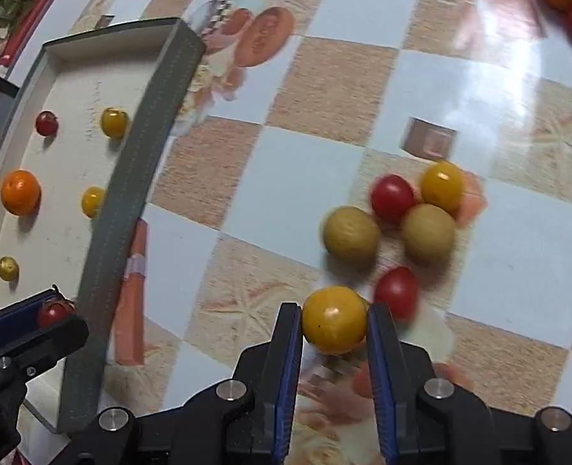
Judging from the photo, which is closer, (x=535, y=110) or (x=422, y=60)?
(x=535, y=110)

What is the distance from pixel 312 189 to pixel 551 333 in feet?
0.449

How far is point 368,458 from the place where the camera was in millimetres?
160

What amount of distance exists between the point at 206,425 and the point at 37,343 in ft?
0.402

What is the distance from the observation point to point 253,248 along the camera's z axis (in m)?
0.207

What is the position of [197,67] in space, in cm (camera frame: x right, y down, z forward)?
(-6.6, -11.6, 25.6)

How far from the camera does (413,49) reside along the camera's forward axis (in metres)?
0.194

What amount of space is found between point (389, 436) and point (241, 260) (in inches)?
5.78

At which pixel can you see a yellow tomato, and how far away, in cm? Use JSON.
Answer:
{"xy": [334, 319], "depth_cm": 11.4}

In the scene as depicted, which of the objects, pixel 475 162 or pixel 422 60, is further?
pixel 422 60

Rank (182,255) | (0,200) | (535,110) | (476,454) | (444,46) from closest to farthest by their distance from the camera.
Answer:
(476,454) → (535,110) → (444,46) → (182,255) → (0,200)

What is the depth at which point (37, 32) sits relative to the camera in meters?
1.159

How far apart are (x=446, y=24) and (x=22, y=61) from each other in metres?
1.594

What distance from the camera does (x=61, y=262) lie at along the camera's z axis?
26.5 cm

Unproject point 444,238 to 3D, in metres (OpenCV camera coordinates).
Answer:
(0.064, 0.003, 0.149)

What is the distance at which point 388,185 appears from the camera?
16.7cm

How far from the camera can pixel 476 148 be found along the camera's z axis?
170mm

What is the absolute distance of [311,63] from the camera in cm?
21.8
